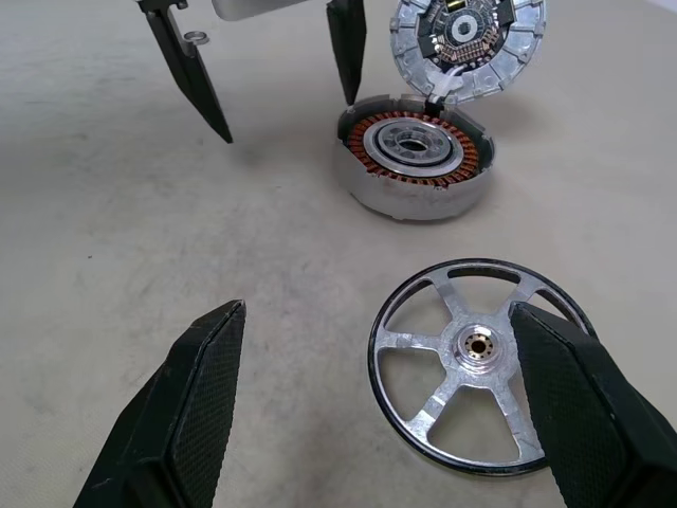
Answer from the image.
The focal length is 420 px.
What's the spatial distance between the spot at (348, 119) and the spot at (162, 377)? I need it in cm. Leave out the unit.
17.4
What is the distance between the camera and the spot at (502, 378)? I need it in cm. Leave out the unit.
12.0
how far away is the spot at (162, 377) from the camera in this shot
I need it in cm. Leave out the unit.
7.2
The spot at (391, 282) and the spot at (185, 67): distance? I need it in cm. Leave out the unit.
13.6
